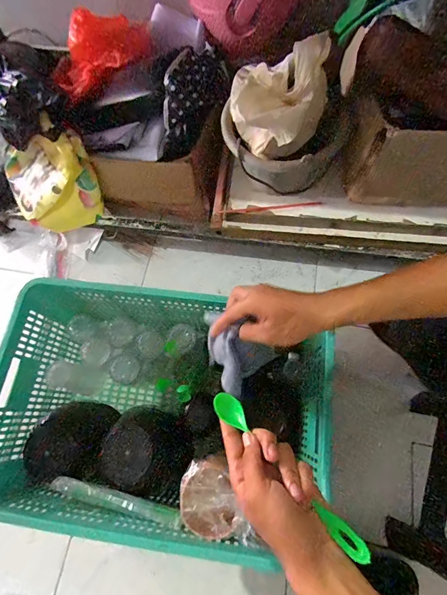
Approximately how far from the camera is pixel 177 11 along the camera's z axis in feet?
2.53

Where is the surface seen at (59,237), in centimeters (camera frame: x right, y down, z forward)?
(-49.2, -18.1, 97.1)

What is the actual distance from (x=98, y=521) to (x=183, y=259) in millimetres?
636

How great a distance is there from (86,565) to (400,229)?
40.71 inches

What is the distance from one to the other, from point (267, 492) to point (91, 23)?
94.3 cm

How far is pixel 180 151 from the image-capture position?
2.483 ft

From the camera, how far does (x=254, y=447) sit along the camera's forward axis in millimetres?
328

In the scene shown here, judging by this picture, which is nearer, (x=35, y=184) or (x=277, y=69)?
(x=277, y=69)

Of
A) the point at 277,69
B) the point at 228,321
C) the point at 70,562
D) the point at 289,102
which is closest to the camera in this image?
the point at 228,321

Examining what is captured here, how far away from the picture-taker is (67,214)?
2.690 feet

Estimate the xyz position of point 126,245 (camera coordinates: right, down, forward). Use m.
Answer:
(-0.296, -0.160, 0.993)

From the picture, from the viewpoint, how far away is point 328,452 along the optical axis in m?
0.54

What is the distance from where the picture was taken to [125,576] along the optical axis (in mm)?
722

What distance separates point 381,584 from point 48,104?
115.6cm

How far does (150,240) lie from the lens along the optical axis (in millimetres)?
992

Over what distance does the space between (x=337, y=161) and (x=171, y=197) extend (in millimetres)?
427

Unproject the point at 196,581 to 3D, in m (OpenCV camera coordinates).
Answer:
(-0.061, 0.635, 0.722)

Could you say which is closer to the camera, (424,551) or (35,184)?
(424,551)

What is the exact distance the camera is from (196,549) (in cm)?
48.4

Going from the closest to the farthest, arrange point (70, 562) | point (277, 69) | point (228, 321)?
point (228, 321), point (277, 69), point (70, 562)

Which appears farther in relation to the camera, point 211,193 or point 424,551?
point 211,193

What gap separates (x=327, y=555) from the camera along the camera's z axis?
0.916ft

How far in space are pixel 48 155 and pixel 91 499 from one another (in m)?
0.74
